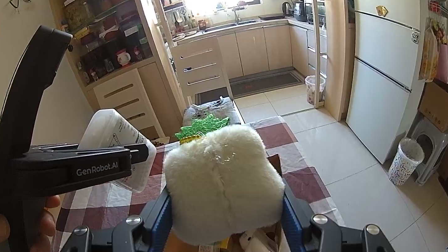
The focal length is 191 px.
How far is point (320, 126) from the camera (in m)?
1.682
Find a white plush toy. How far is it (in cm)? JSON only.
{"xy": [222, 183], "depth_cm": 9.7}
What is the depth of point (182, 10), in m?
2.118
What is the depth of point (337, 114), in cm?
169.7
